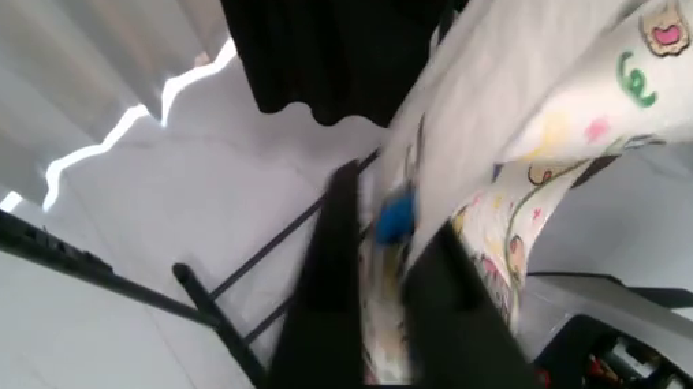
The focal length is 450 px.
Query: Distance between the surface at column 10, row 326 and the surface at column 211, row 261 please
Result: 52.1 cm
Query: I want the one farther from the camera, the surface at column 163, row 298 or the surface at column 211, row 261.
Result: the surface at column 211, row 261
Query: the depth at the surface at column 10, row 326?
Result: 107.5 cm
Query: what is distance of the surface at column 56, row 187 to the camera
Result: 124.1 cm
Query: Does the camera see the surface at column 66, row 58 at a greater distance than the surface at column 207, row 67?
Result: no
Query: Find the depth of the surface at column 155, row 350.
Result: 102.9 cm
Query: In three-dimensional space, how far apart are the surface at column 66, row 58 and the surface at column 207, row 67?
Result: 39.3 cm
